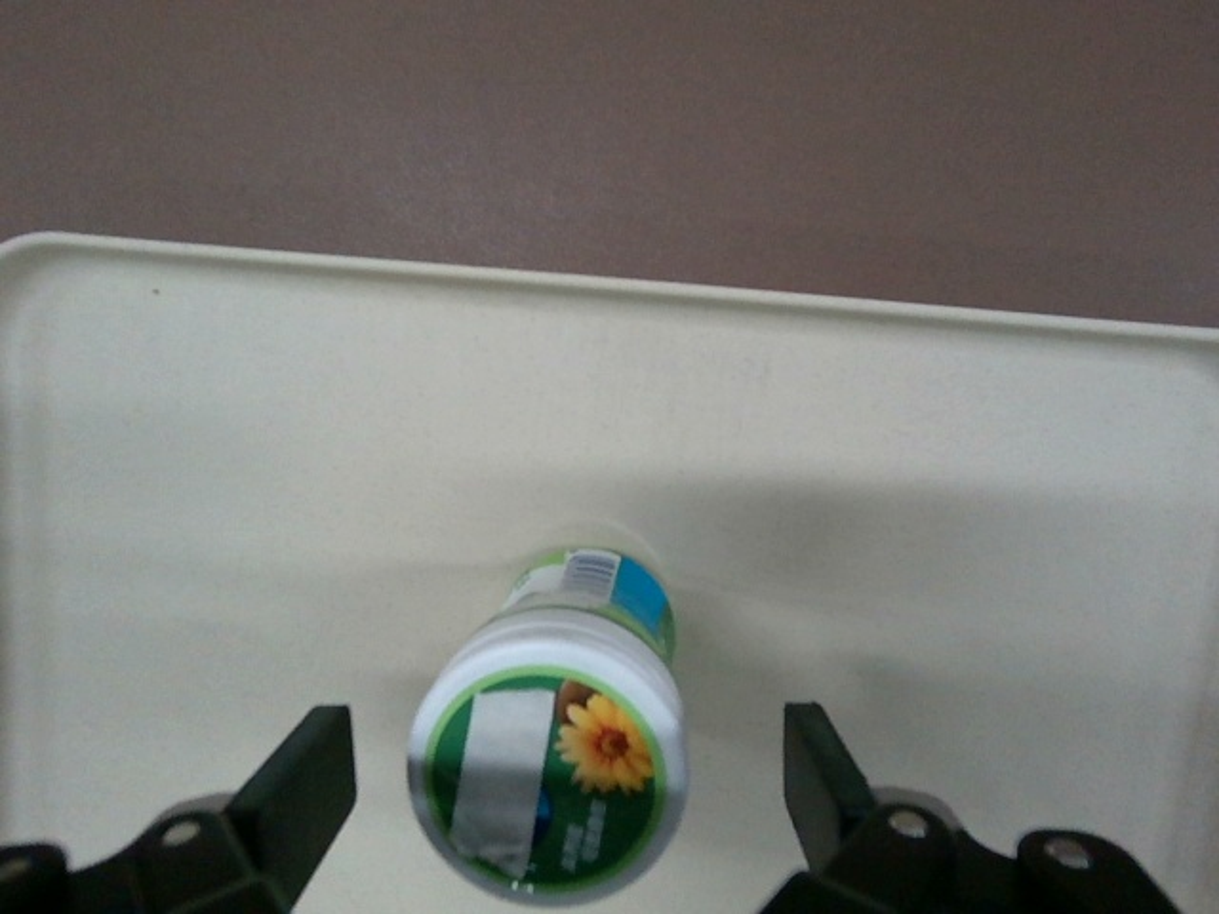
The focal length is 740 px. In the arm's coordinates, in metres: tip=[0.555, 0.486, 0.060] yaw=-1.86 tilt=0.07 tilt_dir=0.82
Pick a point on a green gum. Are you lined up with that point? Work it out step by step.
Green gum: at (551, 760)
Where the gripper would land: (572, 710)
Error right in the image ≈ -0.003 m
Error up in the image ≈ -0.004 m
Image right, in the arm's axes = (cos(yaw), sin(yaw)) = (cos(-1.86), sin(-1.86)) = (-0.285, -0.958)
Image up, in the arm's axes = (-sin(yaw), cos(yaw)) = (0.958, -0.285)
Move = error right * image right + error up * image up = -0.003 * (-0.285, -0.958) + (-0.004) * (0.958, -0.285) = (-0.003, 0.004) m
Target = tip + move = (0.555, 0.486) + (-0.003, 0.004) = (0.552, 0.490) m
Distance to move = sqrt((-0.003)^2 + 0.004^2) = 0.005 m
Lined up (within 0.02 m)? 0.005 < 0.02, so yes
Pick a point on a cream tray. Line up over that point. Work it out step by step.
Cream tray: at (229, 438)
Where the gripper would land: (572, 710)
Error right in the image ≈ -0.114 m
Error up in the image ≈ 0.055 m
Image right, in the arm's axes = (cos(yaw), sin(yaw)) = (cos(-1.86), sin(-1.86)) = (-0.285, -0.958)
Image up, in the arm's axes = (-sin(yaw), cos(yaw)) = (0.958, -0.285)
Move = error right * image right + error up * image up = -0.114 * (-0.285, -0.958) + 0.055 * (0.958, -0.285) = (0.085, 0.094) m
Target = tip + move = (0.555, 0.486) + (0.085, 0.094) = (0.640, 0.580) m
Distance to move = sqrt(0.085^2 + 0.094^2) = 0.127 m
Already lined up (within 0.02 m)? 0.127 >= 0.02, so no
